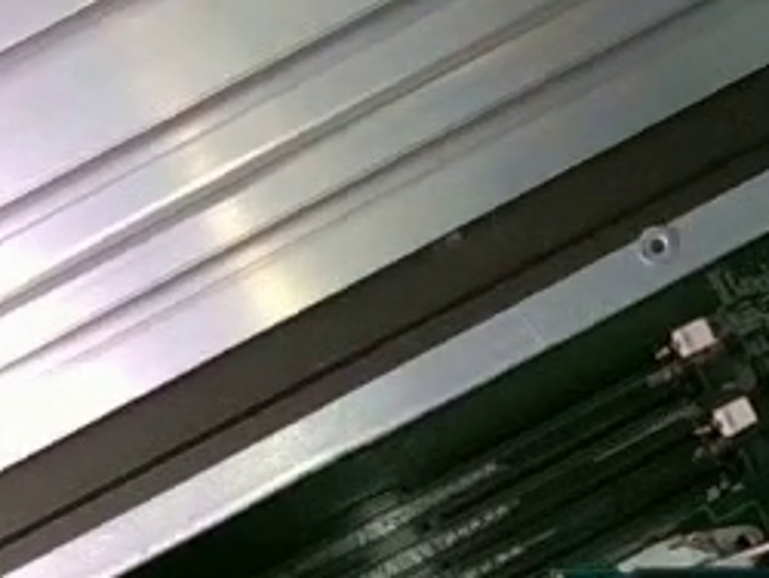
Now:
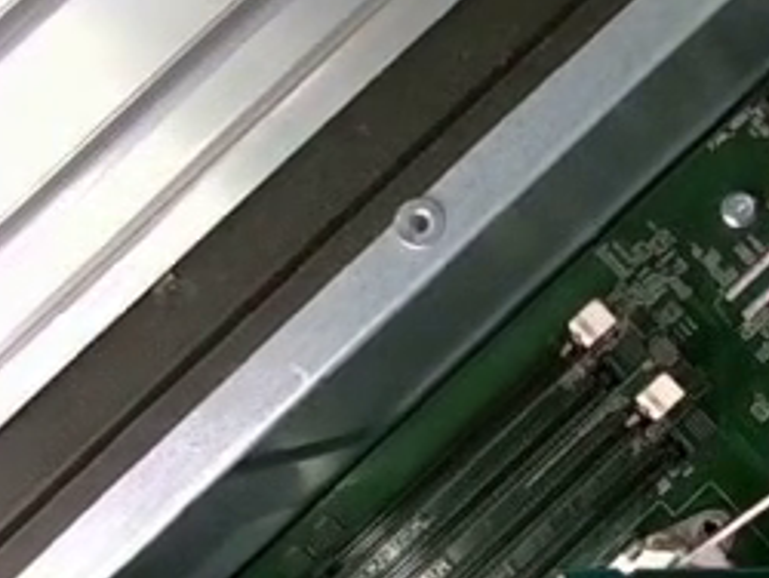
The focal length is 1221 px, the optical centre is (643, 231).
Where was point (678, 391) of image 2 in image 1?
[752, 416]
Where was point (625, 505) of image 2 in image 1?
[677, 501]
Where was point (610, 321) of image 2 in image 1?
[709, 339]
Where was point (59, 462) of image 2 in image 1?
[335, 353]
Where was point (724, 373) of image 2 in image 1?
out of view
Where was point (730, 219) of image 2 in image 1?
out of view
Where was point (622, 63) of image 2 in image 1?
out of view
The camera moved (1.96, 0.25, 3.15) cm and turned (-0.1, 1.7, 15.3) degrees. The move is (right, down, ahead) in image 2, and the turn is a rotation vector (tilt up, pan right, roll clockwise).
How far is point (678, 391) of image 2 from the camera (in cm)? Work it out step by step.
Same point in image 1: (752, 416)
Lens distortion: small
Without the rotation = (752, 416) rotated by (0.1, -1.7, -15.3) degrees = (760, 383)
Disparity in x = 760 - 678 = 82 px
Pixels from centre = 760 - 643 = 117 px
Depth = (focal length · move right - pixels from centre · move ahead) / disparity = (1221 · 1.96 - 117 · 3.15) / 82 = (2393.16 - 368.55) / 82 = 2024.61 / 82 = 24.7 cm
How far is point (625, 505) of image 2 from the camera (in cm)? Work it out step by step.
Same point in image 1: (677, 501)
Lens distortion: small
Without the rotation = (677, 501) rotated by (0.1, -1.7, -15.3) degrees = (711, 485)
Disparity in x = 711 - 625 = 86 px
Pixels from centre = 711 - 643 = 68 px
Depth = (focal length · move right - pixels from centre · move ahead) / disparity = (1221 · 1.96 - 68 · 3.15) / 86 = (2393.16 - 214.2) / 86 = 2178.96 / 86 = 25.3 cm
